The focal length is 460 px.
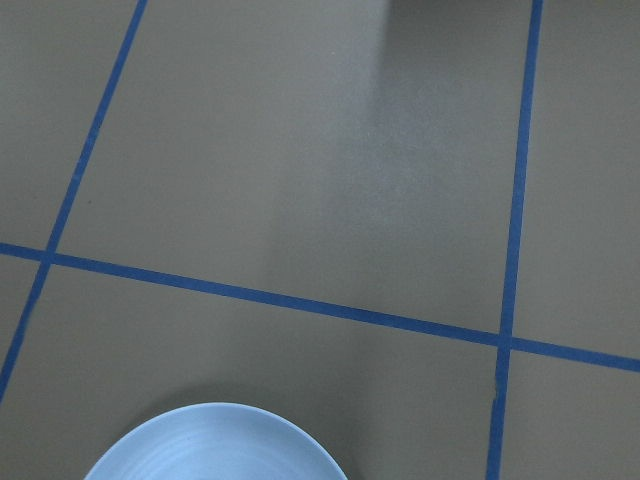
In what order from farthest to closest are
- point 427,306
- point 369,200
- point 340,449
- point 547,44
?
point 547,44
point 369,200
point 427,306
point 340,449

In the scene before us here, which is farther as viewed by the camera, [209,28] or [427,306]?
[209,28]

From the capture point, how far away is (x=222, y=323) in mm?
388

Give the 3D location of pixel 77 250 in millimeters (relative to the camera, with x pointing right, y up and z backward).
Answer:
(-217, -11, -411)

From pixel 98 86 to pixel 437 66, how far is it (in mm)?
331

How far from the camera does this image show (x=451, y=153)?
1.370 feet

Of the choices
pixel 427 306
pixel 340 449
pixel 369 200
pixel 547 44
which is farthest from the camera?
pixel 547 44

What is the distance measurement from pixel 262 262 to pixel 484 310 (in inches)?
7.47

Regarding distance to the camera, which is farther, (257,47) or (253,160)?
(257,47)

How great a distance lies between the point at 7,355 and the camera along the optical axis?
1.278 ft

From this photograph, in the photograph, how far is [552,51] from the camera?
1.445 ft

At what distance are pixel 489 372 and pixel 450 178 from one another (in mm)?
167

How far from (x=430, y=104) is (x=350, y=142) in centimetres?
8.4

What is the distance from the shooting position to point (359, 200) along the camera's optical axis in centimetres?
41.1

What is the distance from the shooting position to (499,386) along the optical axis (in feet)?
1.193

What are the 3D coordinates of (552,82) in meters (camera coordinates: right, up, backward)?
(0.216, 0.146, -0.432)

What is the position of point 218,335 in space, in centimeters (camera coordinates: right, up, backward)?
(-8.6, -8.1, -38.5)

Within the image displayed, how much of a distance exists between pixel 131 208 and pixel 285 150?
14.9cm

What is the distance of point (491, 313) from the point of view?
0.379 m

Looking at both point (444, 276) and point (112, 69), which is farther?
point (112, 69)

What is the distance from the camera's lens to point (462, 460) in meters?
0.351

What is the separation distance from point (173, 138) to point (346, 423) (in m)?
0.297

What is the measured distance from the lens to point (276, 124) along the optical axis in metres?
0.435
